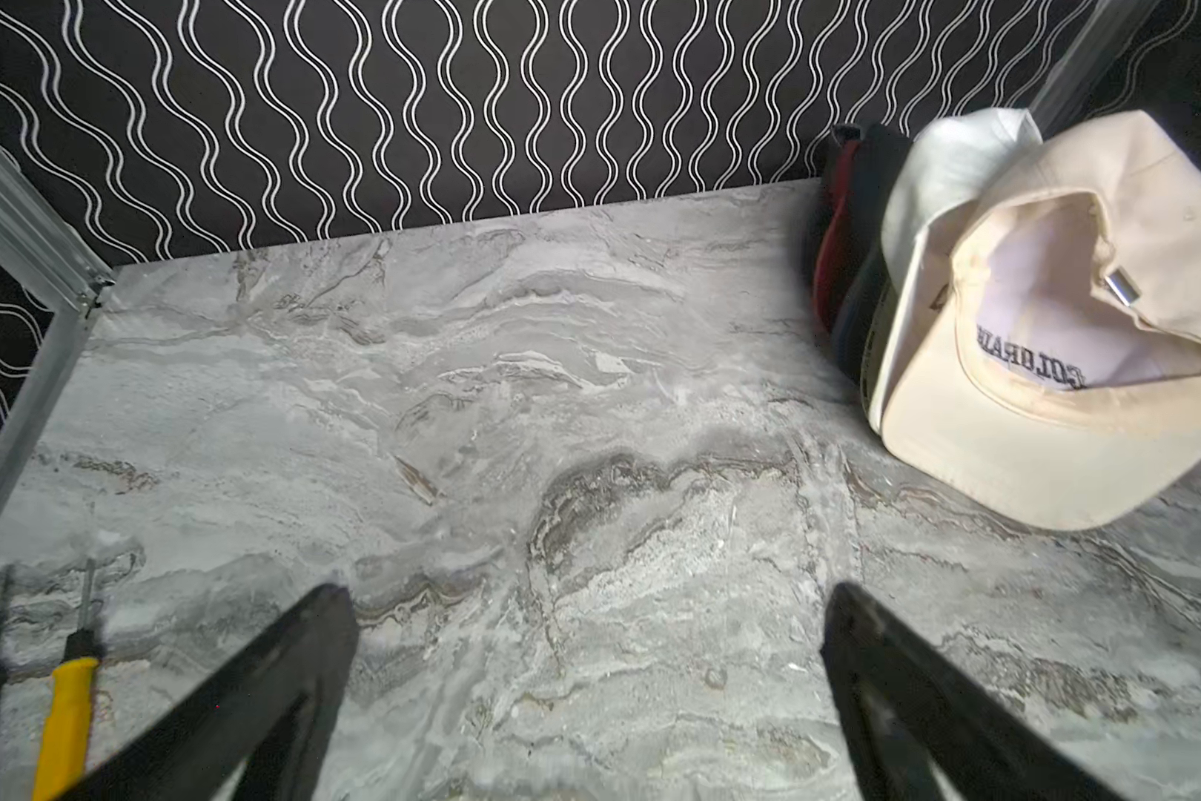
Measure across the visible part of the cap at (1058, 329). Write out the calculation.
Real size ≈ 21.1 cm
Opposite edges: (977, 205), (1162, 488)
Size in the image = √((1162 - 977)² + (488 - 205)²) = 338 px
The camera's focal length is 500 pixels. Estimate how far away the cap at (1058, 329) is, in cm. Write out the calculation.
Distance from the camera = focal length · real size / size in the image = 500 · 21.1 / 338 = 31.2 cm
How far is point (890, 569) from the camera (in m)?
0.352
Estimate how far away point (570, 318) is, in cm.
48.3
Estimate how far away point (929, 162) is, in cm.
36.4
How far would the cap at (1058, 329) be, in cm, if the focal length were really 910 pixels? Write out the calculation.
Distance from the camera = focal length · real size / size in the image = 910 · 21.1 / 338 = 56.8 cm
